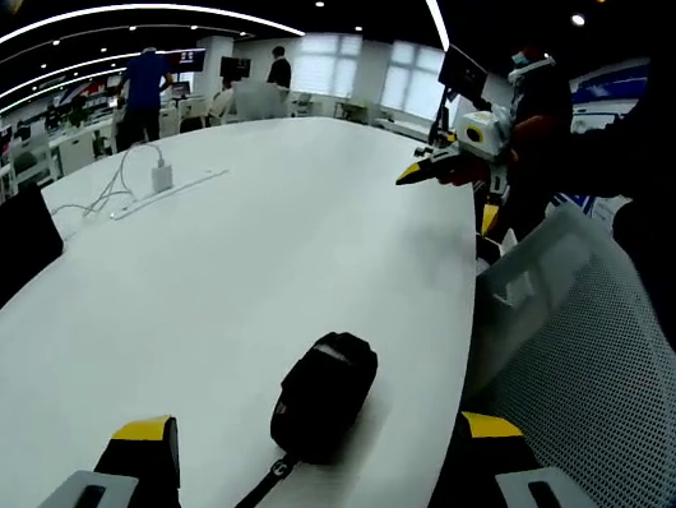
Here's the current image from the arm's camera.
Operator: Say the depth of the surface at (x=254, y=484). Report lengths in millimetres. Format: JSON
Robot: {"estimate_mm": 133}
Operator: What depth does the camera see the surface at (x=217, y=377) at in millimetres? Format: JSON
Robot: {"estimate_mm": 199}
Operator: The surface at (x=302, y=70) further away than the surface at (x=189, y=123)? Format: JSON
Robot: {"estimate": true}
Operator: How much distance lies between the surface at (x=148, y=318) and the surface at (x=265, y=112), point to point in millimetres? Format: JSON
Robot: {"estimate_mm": 1679}
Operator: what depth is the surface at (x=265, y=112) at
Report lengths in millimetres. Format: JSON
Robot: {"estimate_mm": 1564}
